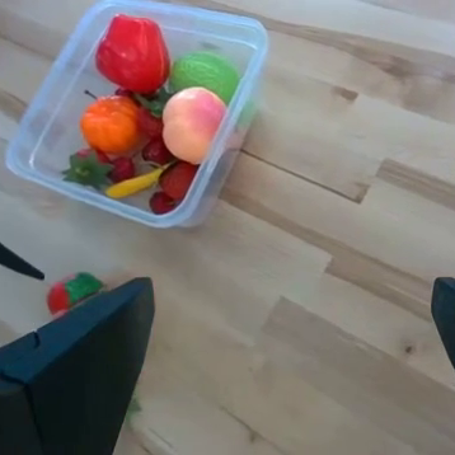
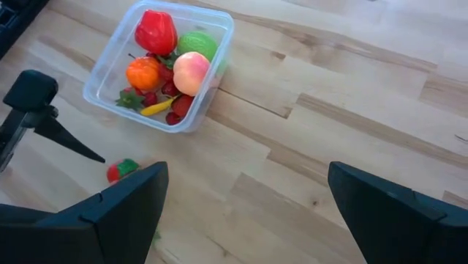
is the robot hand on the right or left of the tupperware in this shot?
right
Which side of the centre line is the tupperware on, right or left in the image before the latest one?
left
